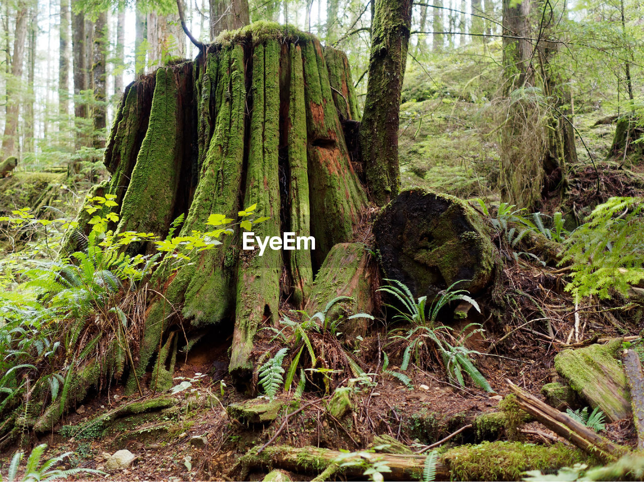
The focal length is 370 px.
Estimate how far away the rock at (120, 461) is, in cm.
241.4
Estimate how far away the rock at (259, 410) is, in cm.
230.9
